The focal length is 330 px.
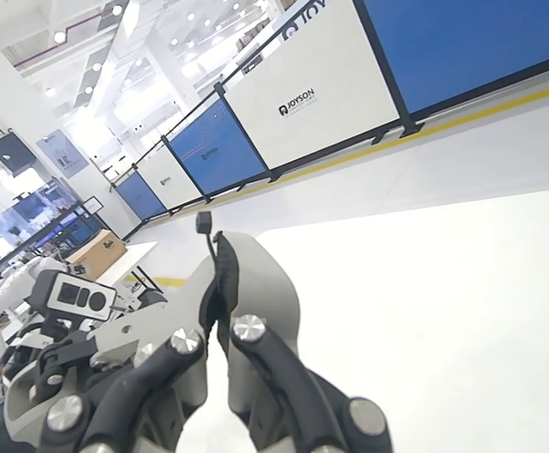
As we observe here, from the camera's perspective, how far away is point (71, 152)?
4.506 m

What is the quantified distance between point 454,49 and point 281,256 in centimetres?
206.9

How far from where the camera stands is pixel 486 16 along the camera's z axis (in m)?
1.958

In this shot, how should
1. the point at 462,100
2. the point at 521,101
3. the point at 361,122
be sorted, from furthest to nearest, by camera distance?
the point at 361,122
the point at 462,100
the point at 521,101

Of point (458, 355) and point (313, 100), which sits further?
point (313, 100)

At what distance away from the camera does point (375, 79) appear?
93.72 inches

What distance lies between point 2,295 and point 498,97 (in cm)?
278.6

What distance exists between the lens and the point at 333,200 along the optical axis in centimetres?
222.8

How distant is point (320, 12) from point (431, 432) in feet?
8.330

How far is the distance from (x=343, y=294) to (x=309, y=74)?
2.428 metres

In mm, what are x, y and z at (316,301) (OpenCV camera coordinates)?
(59, 111, 454)

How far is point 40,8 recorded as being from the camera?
4.743 m

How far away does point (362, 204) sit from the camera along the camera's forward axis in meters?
1.979

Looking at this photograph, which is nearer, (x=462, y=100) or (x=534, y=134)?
(x=534, y=134)

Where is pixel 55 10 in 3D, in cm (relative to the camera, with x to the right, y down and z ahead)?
(-352.0, -345.4, 481.0)

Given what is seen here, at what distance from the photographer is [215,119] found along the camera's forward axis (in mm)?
3163

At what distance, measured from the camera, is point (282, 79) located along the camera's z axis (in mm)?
2656

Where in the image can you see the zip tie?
[202, 223]
